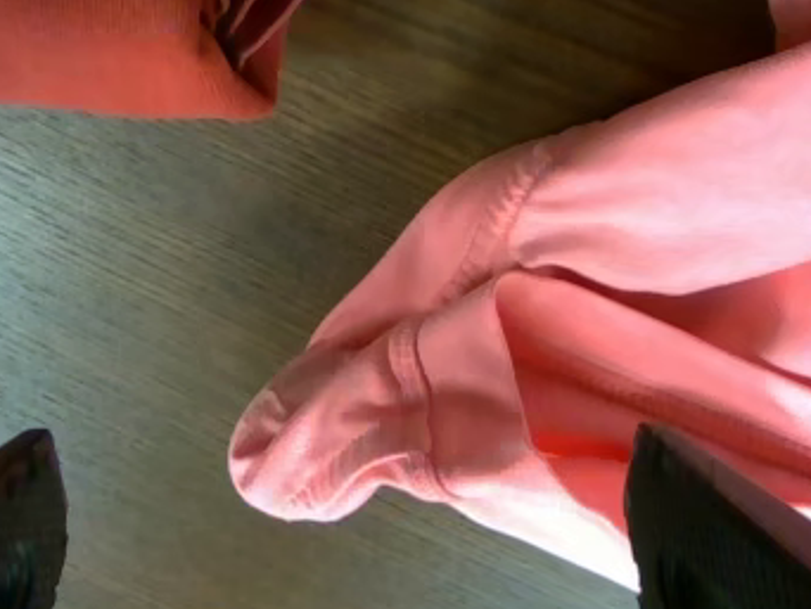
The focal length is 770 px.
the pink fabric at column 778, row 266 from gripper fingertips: 84 millimetres
